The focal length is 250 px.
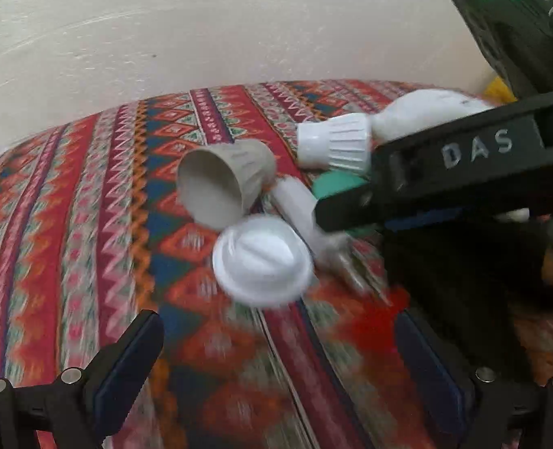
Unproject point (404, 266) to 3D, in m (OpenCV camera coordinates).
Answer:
(0.096, 0.032, 0.171)

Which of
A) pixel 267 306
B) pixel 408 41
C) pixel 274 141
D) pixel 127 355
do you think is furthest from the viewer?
pixel 408 41

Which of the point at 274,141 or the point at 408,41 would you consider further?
the point at 408,41

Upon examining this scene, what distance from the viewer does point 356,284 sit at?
0.546 ft

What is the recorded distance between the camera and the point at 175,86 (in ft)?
1.29

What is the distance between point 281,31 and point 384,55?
26.5 centimetres

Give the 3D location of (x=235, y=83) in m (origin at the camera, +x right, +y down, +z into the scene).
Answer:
(-0.079, -0.271, 0.429)

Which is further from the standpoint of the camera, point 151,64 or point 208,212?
point 151,64

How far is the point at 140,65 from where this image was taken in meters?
0.34

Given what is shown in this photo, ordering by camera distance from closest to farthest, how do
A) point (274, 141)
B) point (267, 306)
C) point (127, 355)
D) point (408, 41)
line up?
point (127, 355) → point (267, 306) → point (274, 141) → point (408, 41)

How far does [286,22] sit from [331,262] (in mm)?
451

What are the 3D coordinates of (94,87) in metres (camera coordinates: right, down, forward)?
(-0.335, -0.250, 0.324)

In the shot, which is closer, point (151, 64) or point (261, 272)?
point (261, 272)

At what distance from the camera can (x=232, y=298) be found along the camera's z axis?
16.4 centimetres

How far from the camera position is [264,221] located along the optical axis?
0.591 ft

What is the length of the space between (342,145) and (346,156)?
11mm

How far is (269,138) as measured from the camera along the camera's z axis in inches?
11.75

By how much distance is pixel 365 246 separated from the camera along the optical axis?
195 millimetres

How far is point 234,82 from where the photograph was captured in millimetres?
426

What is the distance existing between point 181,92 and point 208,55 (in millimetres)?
86

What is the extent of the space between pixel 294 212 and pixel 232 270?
64mm

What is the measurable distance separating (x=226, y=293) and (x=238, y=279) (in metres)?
0.01

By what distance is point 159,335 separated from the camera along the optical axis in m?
0.09
